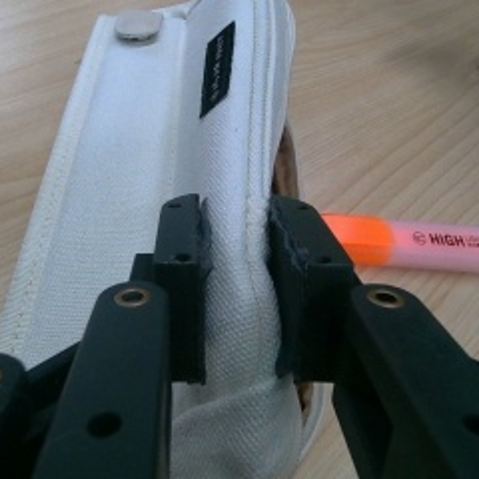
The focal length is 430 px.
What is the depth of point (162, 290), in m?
0.08
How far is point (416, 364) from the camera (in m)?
0.06
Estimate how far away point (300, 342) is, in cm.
8.6
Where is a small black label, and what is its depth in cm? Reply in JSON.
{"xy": [220, 46], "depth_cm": 16.4}
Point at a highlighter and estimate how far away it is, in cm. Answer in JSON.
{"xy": [382, 244], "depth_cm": 21.0}
